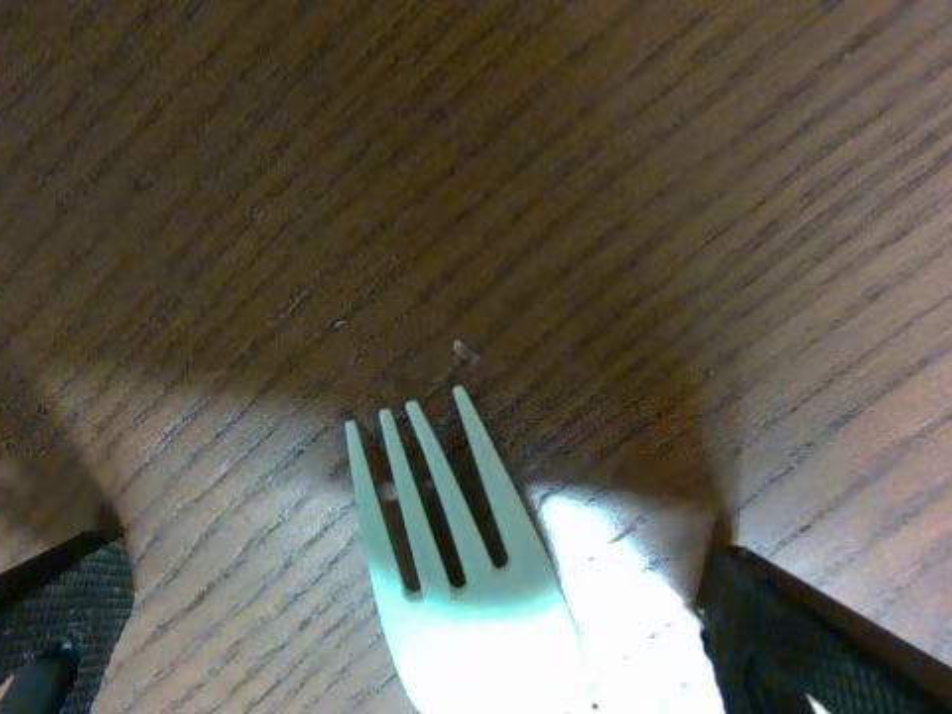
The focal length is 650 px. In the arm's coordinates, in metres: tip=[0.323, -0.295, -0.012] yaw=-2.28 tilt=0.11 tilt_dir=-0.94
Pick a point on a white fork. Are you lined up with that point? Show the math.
White fork: pixel (480, 635)
Going straight down, the gripper lands at: (409, 590)
Offset right in the image ≈ 0.010 m
Offset up in the image ≈ -0.001 m
Image right, in the arm's axes = (cos(yaw), sin(yaw)) = (cos(-2.28), sin(-2.28)) = (-0.651, -0.759)
Image up, in the arm's axes = (-sin(yaw), cos(yaw)) = (0.759, -0.651)
Move = offset right * image right + offset up * image up = 0.010 * (-0.651, -0.759) + (-0.001) * (0.759, -0.651) = (-0.007, -0.007) m
Goal = tip + move = (0.323, -0.295) + (-0.007, -0.007) = (0.316, -0.302) m
Length of the move = sqrt((-0.007)^2 + (-0.007)^2) = 0.010 m
Lined up (within 0.02 m)? 0.010 < 0.02, so yes
